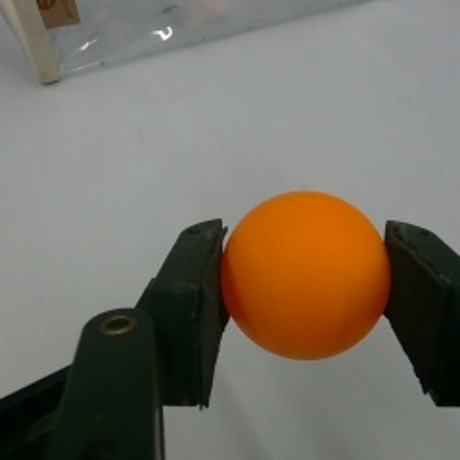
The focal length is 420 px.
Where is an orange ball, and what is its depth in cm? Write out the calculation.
Pixel: (305, 273)
Edges: (245, 216), (365, 335)
Apparent span = √((365 - 245)² + (335 - 216)²) = 169 px
Actual span ≈ 3.3 cm
Depth = focal length · actual span / apparent span = 420 · 3.3 / 169 = 8.2 cm
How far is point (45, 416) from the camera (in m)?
0.061
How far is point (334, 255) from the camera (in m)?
0.076
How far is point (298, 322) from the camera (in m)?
0.075
